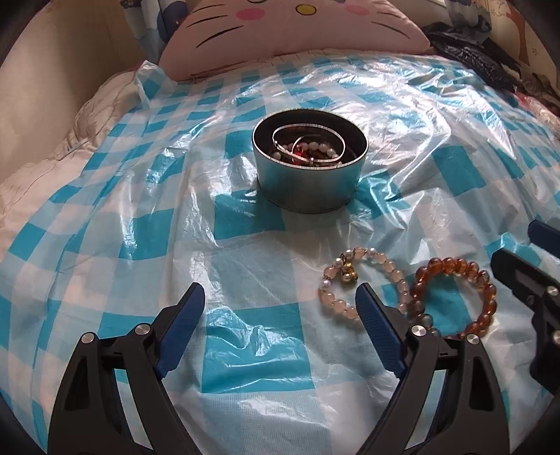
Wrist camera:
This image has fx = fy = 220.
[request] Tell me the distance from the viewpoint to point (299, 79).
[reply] Approximately 444 mm.
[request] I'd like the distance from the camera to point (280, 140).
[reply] Approximately 193 mm.
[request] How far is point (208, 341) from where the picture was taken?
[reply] Approximately 105 mm.
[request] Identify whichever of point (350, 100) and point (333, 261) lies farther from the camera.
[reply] Point (350, 100).
